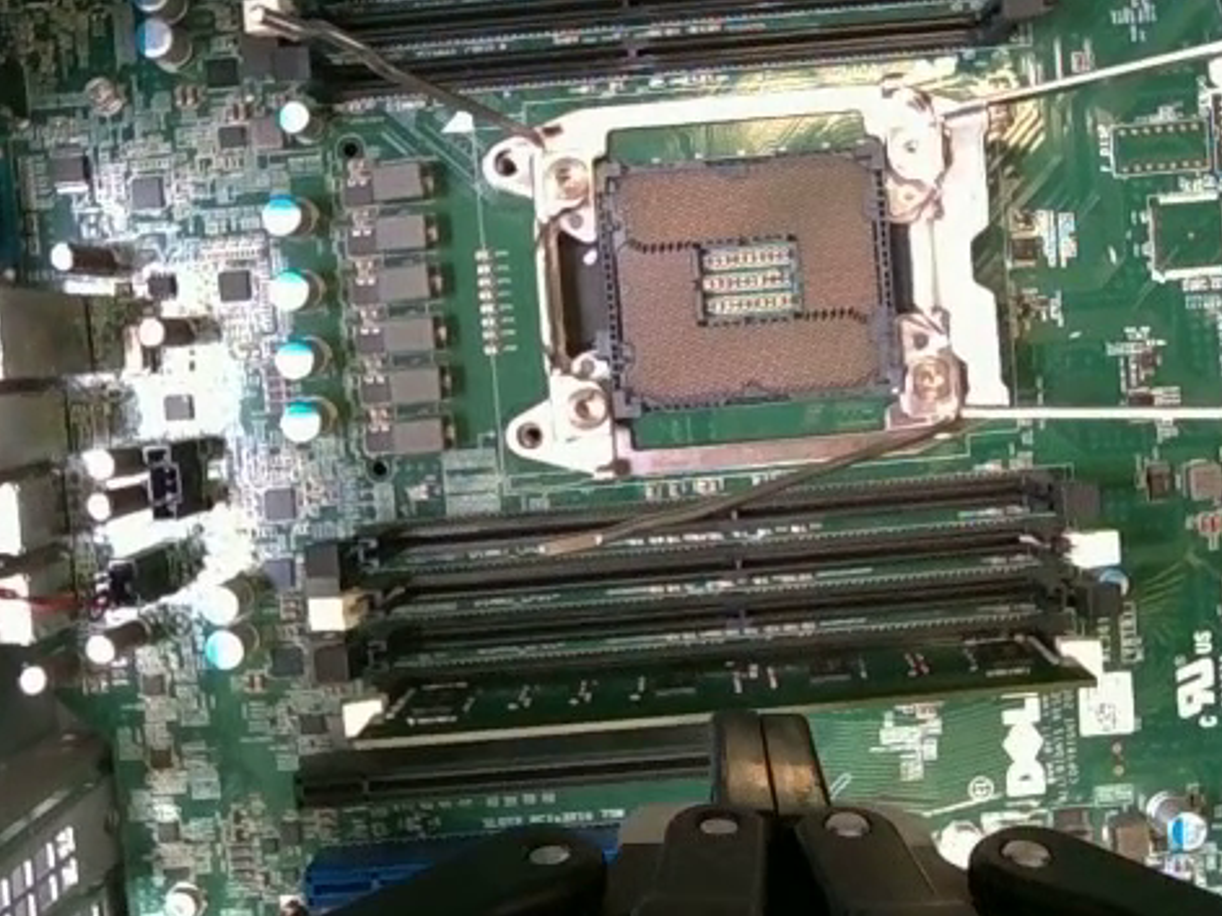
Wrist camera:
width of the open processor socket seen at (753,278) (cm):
8.6
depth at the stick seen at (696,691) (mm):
199
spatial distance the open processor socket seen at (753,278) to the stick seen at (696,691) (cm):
8.3
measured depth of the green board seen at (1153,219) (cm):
21.2
